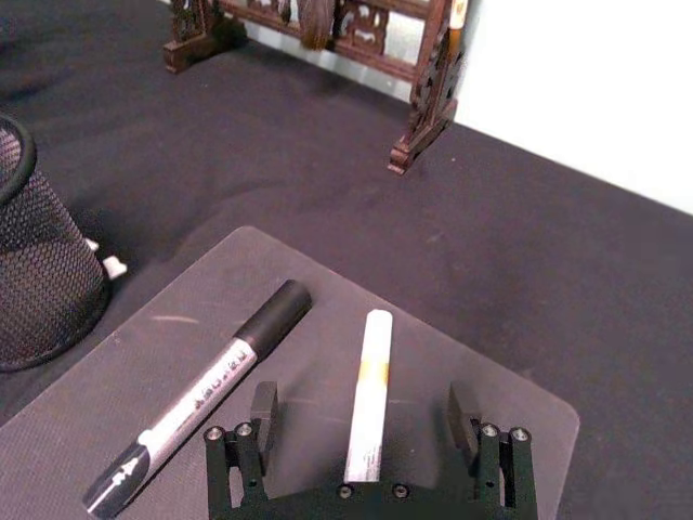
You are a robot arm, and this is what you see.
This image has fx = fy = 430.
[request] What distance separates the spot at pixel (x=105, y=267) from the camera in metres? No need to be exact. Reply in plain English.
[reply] 0.26 m from the camera.
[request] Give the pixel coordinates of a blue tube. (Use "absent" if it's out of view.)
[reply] absent
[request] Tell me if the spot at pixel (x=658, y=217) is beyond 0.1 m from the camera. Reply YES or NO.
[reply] YES
